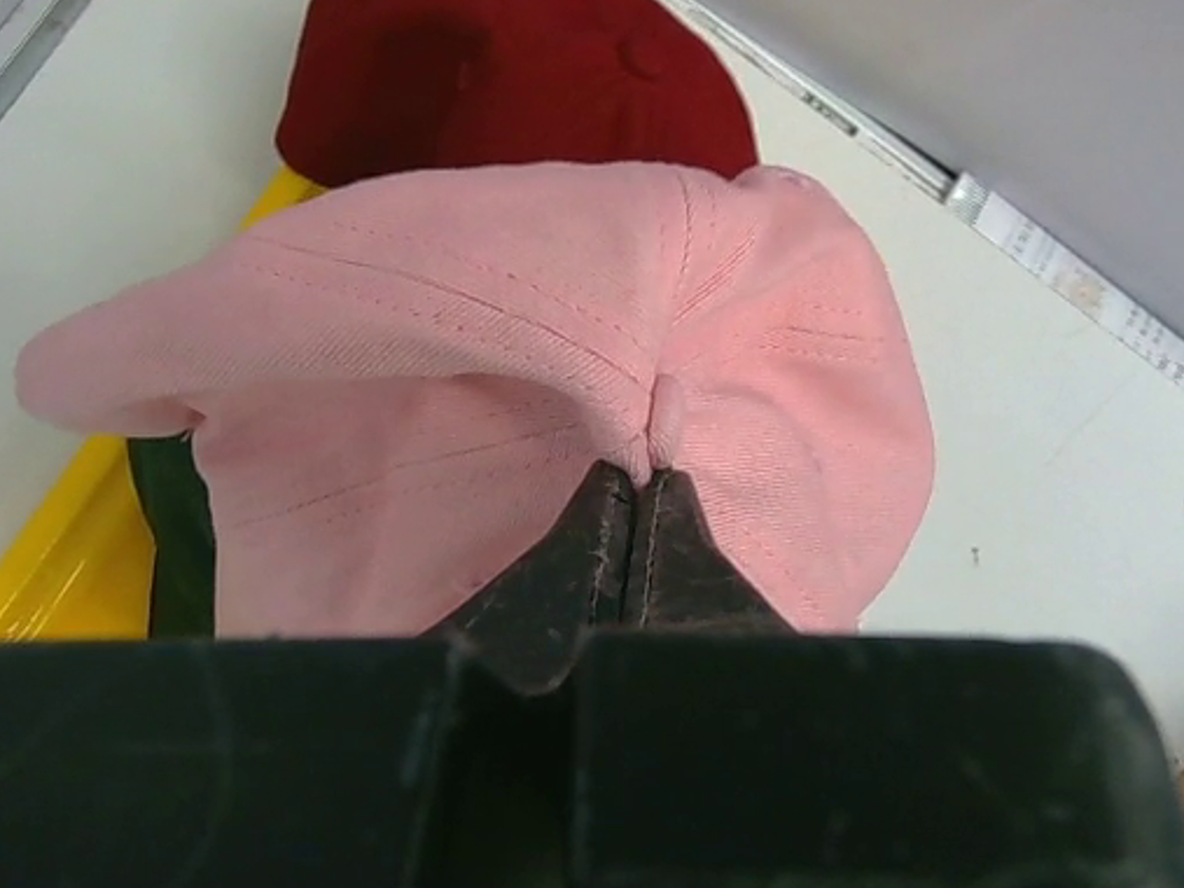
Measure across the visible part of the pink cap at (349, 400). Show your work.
Real span ≈ 16.8 cm
Endpoints: (27, 406), (921, 392)
Apparent span = sqrt((921 - 27)^2 + (406 - 392)^2) = 894 px
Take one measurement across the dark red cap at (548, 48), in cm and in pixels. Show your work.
Real span ≈ 14.5 cm
Endpoints: (298, 55), (706, 45)
Apparent span = sqrt((706 - 298)^2 + (55 - 45)^2) = 408 px
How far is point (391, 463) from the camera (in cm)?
16.0
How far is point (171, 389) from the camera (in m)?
0.15
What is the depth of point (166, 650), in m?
0.04
